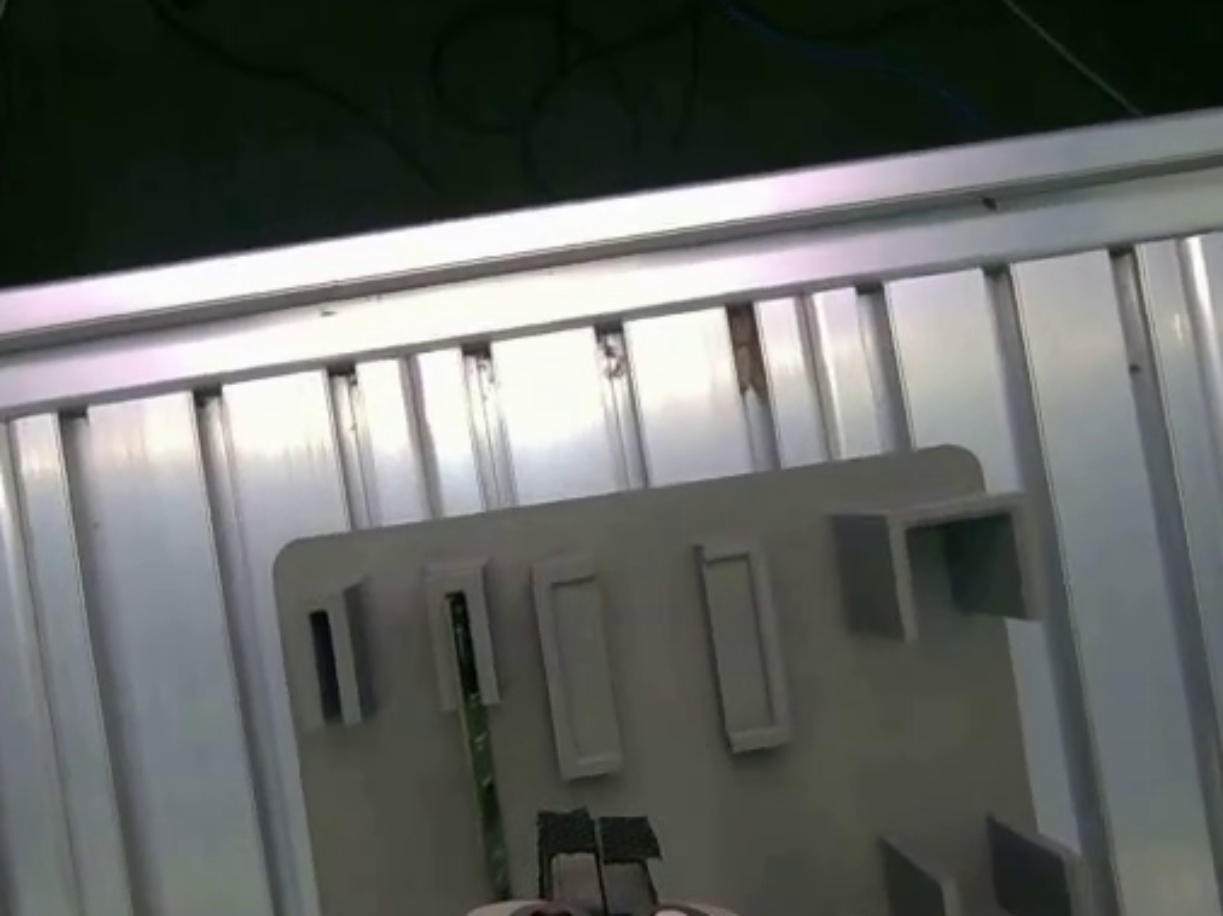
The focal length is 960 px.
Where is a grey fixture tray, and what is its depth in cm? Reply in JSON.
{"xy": [738, 661], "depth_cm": 26.5}
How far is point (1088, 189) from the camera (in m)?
0.289
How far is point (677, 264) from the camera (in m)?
0.286
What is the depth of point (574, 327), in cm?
28.5
